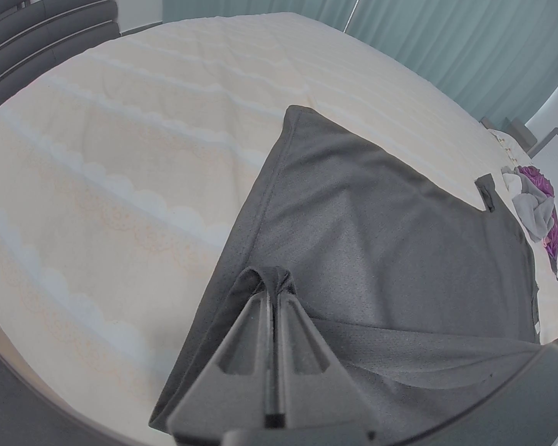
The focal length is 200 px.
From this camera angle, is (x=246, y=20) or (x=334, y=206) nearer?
(x=334, y=206)

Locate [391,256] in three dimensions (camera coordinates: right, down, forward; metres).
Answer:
(0.092, 0.029, 0.152)

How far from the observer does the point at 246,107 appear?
0.191 meters

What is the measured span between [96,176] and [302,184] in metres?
0.160

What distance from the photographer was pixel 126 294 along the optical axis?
92 mm

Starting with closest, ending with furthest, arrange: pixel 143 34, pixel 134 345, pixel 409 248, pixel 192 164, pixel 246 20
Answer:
pixel 134 345, pixel 192 164, pixel 409 248, pixel 143 34, pixel 246 20

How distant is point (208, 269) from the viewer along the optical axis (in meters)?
0.113

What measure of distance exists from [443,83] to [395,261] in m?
1.693

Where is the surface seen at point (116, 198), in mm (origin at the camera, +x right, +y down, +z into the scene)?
(-111, -14, 111)

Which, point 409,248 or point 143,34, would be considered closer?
point 409,248

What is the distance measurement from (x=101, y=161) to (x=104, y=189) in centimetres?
3.0

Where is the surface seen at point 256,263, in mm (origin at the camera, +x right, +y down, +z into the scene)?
(-14, 25, 120)

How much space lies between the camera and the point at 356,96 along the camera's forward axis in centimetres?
28.8

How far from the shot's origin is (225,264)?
114 mm

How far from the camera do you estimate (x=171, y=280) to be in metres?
0.104

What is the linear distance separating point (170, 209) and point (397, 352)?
0.590 ft

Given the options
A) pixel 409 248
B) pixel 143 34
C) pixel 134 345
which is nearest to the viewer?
pixel 134 345

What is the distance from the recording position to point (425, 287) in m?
0.149

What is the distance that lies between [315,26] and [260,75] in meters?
0.801

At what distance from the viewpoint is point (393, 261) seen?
5.93 inches

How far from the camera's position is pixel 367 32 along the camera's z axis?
2.829 feet

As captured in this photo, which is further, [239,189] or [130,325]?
[239,189]

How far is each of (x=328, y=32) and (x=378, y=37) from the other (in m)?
0.601
